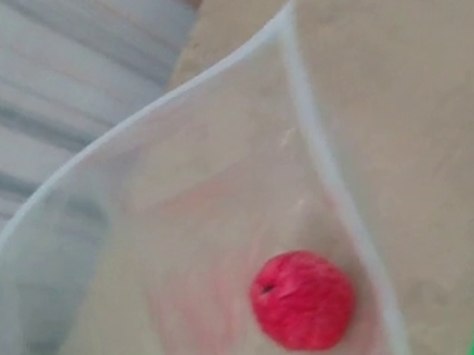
**In the real world, how wide is the red ball?
A) 2 cm
B) 7 cm
C) 4 cm**
B

**Which is nearer to the camera, would you say: the bag or the red ball?
A) the red ball
B) the bag**
A

